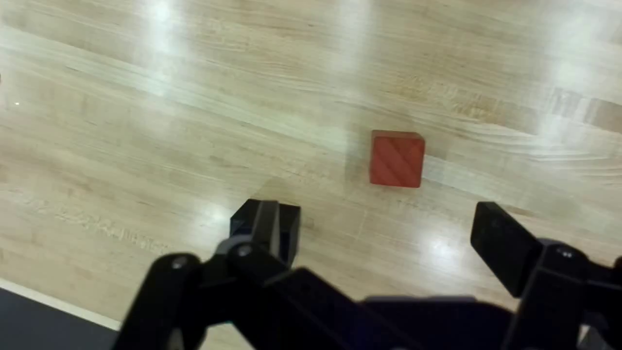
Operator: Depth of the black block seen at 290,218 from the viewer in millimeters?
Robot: ~403 millimeters
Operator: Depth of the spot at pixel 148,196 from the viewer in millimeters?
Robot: ~470 millimeters
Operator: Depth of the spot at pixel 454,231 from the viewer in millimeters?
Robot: ~415 millimeters
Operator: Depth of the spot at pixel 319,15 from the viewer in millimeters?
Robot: ~380 millimeters
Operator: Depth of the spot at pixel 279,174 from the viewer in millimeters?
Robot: ~431 millimeters
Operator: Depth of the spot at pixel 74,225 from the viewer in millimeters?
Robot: ~503 millimeters
